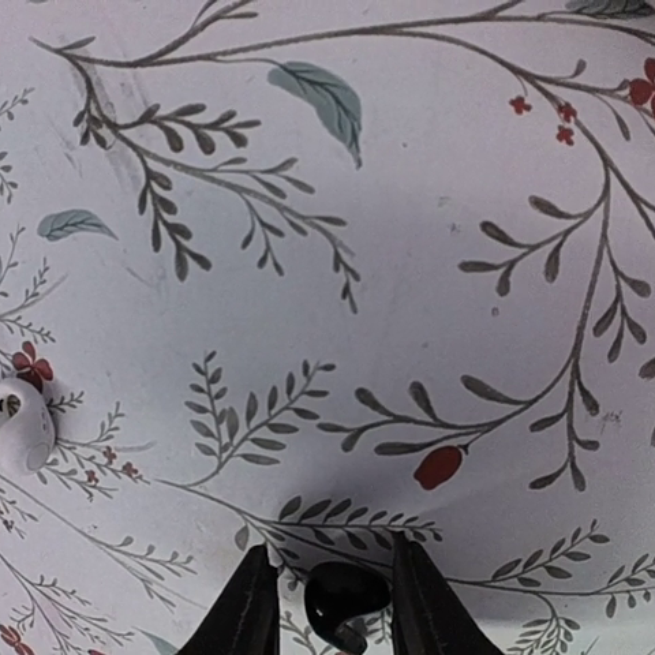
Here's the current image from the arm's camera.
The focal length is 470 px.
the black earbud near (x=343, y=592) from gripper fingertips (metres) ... 0.009
